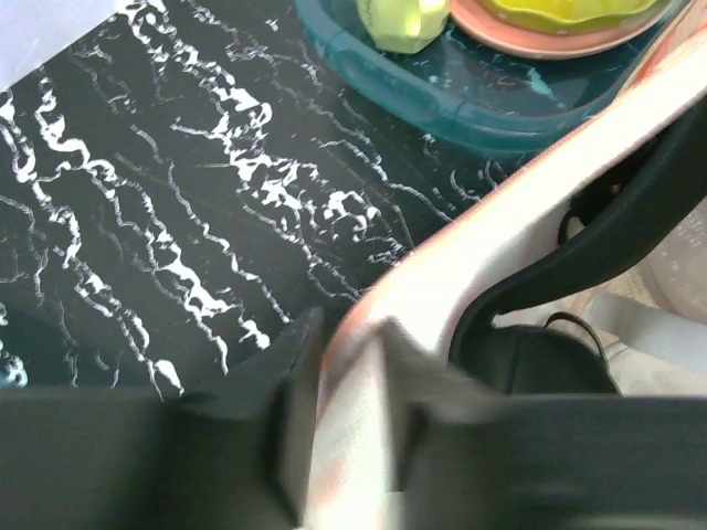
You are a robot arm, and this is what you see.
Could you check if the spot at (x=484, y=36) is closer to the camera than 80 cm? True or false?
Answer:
true
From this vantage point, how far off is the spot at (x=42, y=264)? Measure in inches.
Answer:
Close to 14.0 in.
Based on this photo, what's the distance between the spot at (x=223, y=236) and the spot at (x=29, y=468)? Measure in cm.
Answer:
Approximately 32.6 cm.
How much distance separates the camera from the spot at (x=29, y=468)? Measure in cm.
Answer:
It's roughly 3.1 cm from the lens.
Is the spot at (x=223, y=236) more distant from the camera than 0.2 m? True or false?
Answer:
true
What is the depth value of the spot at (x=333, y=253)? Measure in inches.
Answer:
Maybe 13.0 in.
